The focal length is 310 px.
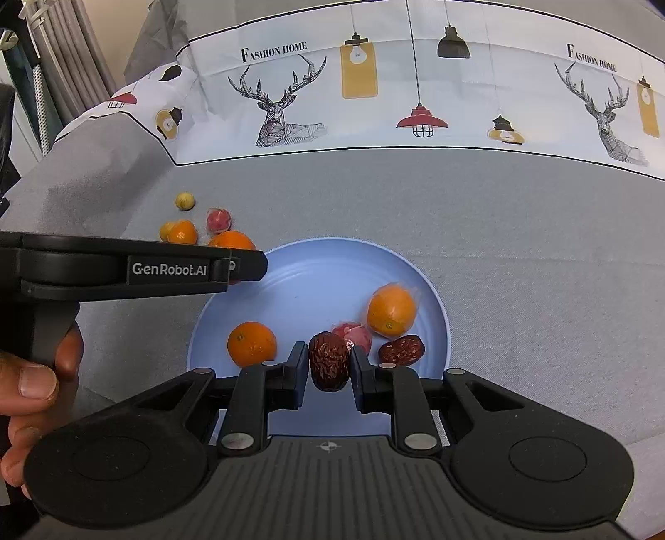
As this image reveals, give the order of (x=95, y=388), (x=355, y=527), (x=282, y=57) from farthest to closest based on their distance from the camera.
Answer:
(x=282, y=57)
(x=95, y=388)
(x=355, y=527)

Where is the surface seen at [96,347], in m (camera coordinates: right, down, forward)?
(-0.265, 0.079, 0.278)

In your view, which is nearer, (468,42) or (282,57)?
(468,42)

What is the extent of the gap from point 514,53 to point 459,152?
0.251 metres

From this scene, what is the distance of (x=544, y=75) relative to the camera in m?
0.356

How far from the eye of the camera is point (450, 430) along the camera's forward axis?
0.076m

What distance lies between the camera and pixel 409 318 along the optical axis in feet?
0.704

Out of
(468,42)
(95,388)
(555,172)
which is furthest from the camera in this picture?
(468,42)

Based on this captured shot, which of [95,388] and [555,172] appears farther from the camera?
[555,172]

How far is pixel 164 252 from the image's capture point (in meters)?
0.101

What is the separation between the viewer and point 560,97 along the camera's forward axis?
36.1 cm

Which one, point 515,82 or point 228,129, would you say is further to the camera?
point 228,129

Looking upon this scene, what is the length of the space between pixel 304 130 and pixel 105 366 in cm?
44.6

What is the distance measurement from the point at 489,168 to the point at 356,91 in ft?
0.847

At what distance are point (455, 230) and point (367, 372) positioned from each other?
23.8 cm

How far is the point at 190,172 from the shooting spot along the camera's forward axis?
18.51 inches

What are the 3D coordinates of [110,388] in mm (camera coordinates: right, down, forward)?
(-218, 110, 243)

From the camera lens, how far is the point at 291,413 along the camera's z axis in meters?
0.206

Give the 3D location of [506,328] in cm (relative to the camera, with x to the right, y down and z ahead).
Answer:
(14.3, 4.0, 21.9)

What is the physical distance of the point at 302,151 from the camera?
44.4 cm

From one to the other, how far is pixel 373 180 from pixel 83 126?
1.586 ft

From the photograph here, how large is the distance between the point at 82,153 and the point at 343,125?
1.352ft

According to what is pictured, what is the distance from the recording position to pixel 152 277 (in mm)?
98
